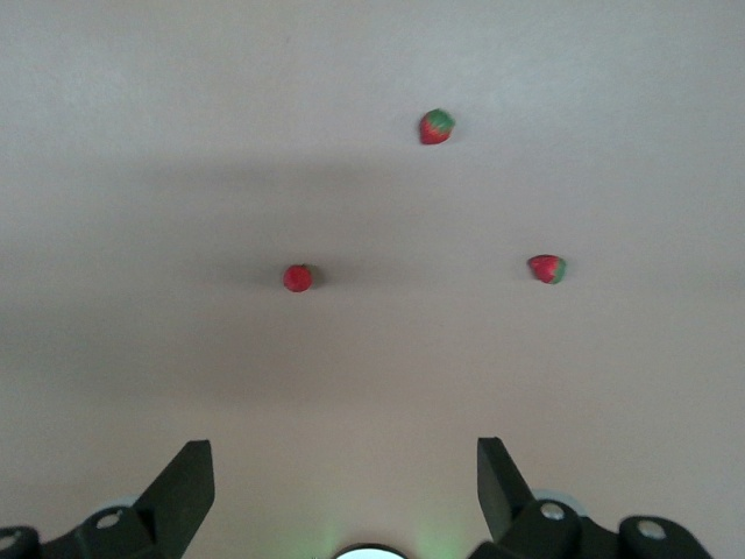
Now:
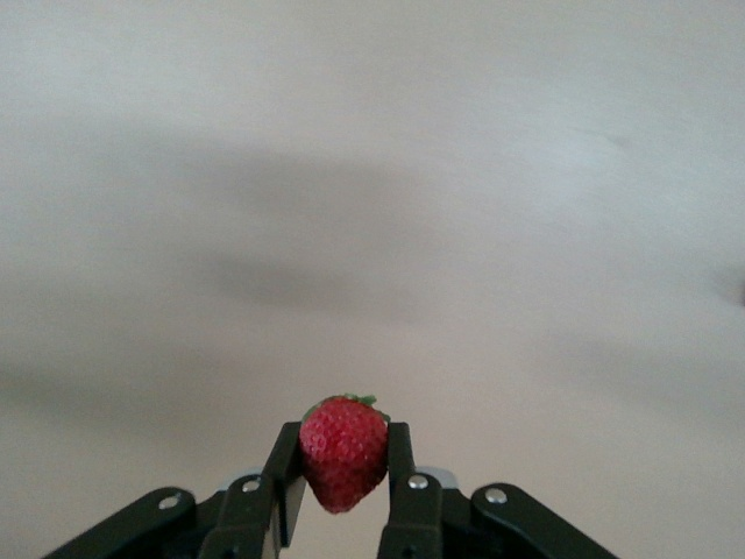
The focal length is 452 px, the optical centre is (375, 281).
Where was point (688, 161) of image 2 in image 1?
[344, 42]
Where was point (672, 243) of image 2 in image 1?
[356, 107]
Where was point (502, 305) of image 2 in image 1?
[257, 180]
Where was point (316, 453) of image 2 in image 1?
moved
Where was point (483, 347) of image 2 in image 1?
[255, 215]
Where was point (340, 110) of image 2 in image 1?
[99, 60]
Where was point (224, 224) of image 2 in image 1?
[50, 163]
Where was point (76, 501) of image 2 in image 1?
[19, 400]
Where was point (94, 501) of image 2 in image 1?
[32, 397]
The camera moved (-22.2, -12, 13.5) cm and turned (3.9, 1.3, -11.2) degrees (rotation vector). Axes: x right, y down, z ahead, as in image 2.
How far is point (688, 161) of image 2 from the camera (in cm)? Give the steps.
In image 1: (344, 42)
Lens distortion: small
With the camera's turn undone = (344, 42) rotated by (-3.9, -1.3, 11.2) degrees = (378, 77)
Parallax in x = 378 - 688 = -310 px
Pixels from centre = 378 - 375 = 3 px
Depth = (focal length * move right - pixels from centre * move ahead) / parallax = (452 * (-22.2) - 3 * 13.5) / (-310) = (-10034.4 - 40.5) / (-310) = -10074.9 / (-310) = 32.5 cm
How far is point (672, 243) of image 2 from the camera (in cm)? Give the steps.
In image 1: (356, 107)
Lens distortion: small
With the camera's turn undone = (356, 107) rotated by (-3.9, -1.3, 11.2) degrees = (377, 140)
Parallax in x = 377 - 672 = -295 px
Pixels from centre = 377 - 375 = 2 px
Depth = (focal length * move right - pixels from centre * move ahead) / parallax = (452 * (-22.2) - 2 * 13.5) / (-295) = (-10034.4 - 27) / (-295) = -10061.4 / (-295) = 34.1 cm
